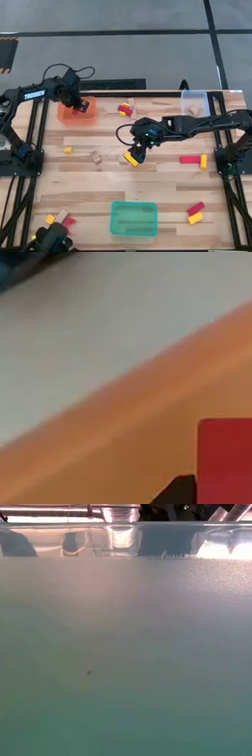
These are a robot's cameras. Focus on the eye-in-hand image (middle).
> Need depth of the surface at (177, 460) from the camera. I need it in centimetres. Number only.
14.5
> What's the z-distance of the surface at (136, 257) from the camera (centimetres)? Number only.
14.7
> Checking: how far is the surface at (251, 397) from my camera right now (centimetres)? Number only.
14.2
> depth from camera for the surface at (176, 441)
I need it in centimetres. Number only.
14.5
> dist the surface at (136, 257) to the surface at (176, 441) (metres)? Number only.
0.052
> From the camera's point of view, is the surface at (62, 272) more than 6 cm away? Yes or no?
yes
